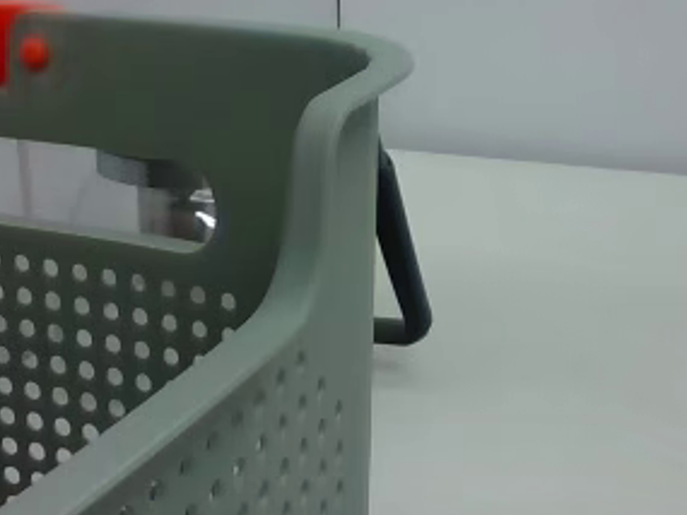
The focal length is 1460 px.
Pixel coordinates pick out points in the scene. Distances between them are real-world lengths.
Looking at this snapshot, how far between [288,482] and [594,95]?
65.8cm

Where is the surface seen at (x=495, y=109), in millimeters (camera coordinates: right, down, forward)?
(98, -96, 952)

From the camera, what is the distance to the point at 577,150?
3.086ft

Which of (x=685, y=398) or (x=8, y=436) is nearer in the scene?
(x=8, y=436)

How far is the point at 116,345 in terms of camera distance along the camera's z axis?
42.2 centimetres

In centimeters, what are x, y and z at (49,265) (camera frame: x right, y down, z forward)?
(-8.6, 0.2, 42.5)

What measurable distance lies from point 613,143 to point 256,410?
67.8cm

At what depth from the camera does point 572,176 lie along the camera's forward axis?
35.65 inches

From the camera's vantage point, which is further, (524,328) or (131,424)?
(524,328)

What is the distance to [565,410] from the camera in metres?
0.598

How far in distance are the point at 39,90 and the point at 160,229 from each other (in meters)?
0.192

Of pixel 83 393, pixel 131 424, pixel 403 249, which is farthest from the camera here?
pixel 403 249

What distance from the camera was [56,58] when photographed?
401 millimetres

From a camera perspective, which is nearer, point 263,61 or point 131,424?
point 131,424

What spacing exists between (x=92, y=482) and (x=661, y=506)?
1.120 ft

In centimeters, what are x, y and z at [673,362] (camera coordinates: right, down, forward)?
(14.2, 4.6, 64.1)

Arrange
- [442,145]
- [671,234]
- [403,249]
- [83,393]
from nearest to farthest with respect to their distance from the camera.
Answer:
[83,393] < [403,249] < [671,234] < [442,145]

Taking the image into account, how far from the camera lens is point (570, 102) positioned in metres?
0.933

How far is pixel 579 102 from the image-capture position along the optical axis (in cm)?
93.0

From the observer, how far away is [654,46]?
903 millimetres

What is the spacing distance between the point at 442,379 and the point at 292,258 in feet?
1.134

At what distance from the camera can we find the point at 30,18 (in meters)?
0.403

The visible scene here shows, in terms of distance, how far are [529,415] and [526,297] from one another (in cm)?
13.2
